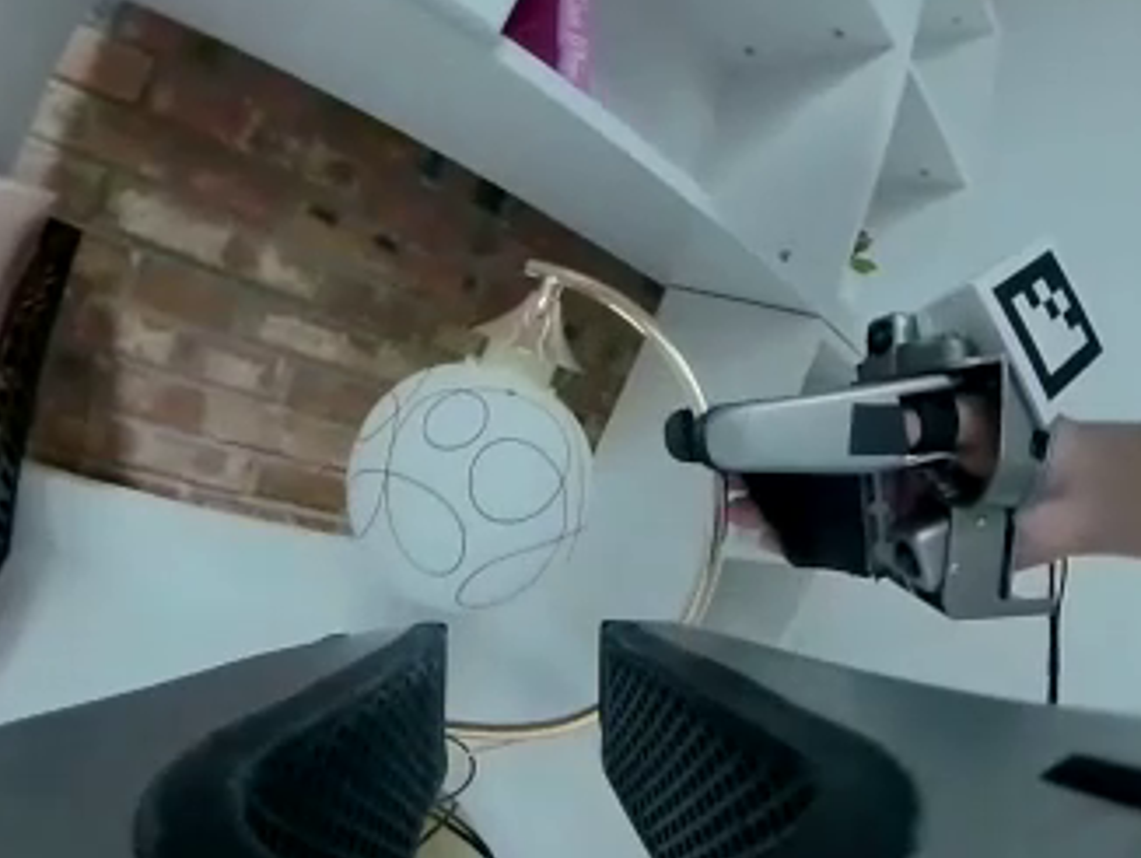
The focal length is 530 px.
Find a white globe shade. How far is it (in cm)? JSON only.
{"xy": [467, 471], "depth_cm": 22.7}
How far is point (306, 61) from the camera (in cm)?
38.5
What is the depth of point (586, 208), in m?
0.501
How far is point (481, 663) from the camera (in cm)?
55.2
